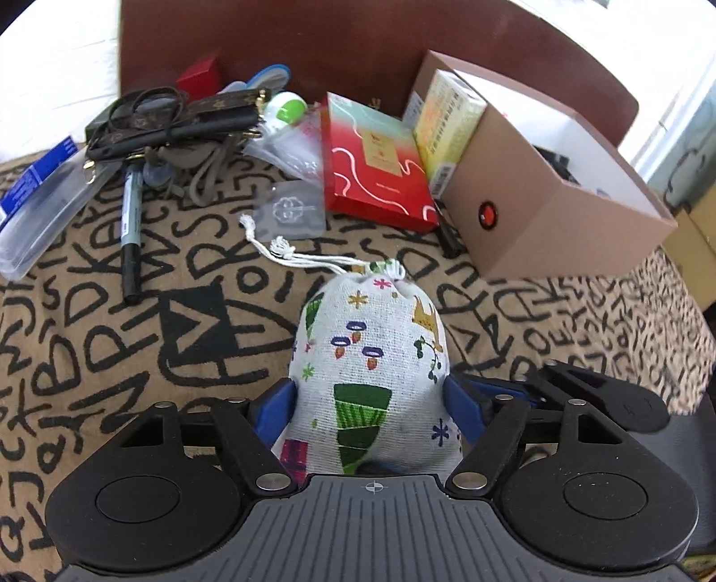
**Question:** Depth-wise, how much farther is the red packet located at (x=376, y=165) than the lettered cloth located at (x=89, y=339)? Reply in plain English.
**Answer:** by 4 in

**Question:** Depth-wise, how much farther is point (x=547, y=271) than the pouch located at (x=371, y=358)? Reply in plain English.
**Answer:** by 7 in

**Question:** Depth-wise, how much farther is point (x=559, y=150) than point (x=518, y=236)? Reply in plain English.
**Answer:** by 9 in

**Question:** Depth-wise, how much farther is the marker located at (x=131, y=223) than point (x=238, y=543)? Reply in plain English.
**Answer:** by 6 in

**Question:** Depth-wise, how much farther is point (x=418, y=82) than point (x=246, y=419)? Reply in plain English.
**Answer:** by 10 in

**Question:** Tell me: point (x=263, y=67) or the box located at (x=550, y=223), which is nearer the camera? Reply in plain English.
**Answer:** The box located at (x=550, y=223), by the look of it.

